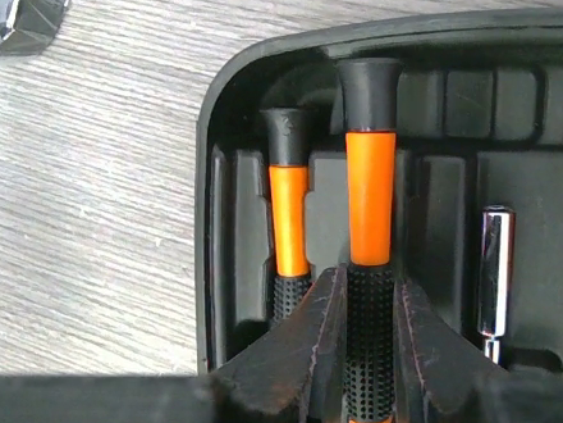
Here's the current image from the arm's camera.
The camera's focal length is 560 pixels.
Prompt: From the viewpoint of this shot, is the tool kit at [215, 160] under 7.9 cm away? Answer yes or no.
Response: no

Prompt: closest to cam between pixel [99, 51] and pixel [348, 285]?
Response: Should be pixel [348, 285].

Prompt: Depth estimate for pixel [508, 40], please.
Response: 12.4 cm.

Prompt: Where along the depth axis is pixel [58, 28], counting from the camera?
Response: 21.4 cm, roughly.

Prompt: Please tell me whether pixel [100, 154] or pixel [516, 64] is farther from the camera.
Response: I think pixel [100, 154].

Prompt: what depth is pixel [319, 95] at
Response: Its depth is about 15.9 cm.

Prompt: Between pixel [348, 285] and pixel [508, 40], how far is it?
Response: I get 7.0 cm.

